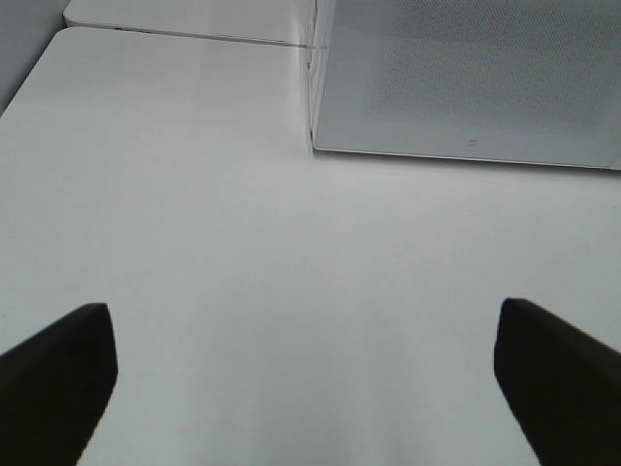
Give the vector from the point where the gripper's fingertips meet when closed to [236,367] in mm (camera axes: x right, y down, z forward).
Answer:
(-54, 84, 237)

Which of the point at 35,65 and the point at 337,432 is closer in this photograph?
the point at 337,432

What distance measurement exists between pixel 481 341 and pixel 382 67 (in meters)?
0.25

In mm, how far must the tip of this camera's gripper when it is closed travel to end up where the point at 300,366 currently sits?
256

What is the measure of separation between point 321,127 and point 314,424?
11.10 inches

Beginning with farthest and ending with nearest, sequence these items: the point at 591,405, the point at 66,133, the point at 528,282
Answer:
the point at 66,133 → the point at 528,282 → the point at 591,405

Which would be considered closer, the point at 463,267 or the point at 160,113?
the point at 463,267

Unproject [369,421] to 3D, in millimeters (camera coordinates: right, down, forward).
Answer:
(42, 148, 339)

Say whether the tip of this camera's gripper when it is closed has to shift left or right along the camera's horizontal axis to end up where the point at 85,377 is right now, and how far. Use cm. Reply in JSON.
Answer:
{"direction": "left", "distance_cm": 4.8}

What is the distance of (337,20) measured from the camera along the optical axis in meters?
0.41

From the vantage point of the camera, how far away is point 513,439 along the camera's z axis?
0.34 meters

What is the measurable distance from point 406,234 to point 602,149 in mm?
235

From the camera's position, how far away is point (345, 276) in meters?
0.42

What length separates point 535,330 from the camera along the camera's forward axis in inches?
4.11

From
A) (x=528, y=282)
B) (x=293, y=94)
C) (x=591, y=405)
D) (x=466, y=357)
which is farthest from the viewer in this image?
(x=293, y=94)

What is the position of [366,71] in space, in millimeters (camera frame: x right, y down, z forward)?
(53, -129, 440)

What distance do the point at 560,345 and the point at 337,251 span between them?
0.34 m

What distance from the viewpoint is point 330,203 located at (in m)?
0.48

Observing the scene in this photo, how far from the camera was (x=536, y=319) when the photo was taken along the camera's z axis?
10.6 centimetres

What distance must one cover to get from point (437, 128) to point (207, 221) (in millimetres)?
248

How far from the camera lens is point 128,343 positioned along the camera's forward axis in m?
0.36

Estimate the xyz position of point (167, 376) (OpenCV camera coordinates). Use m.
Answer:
(-0.102, 0.119, 0.348)

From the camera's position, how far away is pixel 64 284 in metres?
0.39

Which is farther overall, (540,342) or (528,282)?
(528,282)

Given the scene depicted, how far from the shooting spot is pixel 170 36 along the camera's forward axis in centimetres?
66.5

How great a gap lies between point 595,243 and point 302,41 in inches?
17.75

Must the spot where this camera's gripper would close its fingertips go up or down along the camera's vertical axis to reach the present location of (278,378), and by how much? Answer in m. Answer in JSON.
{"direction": "down", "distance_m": 0.091}
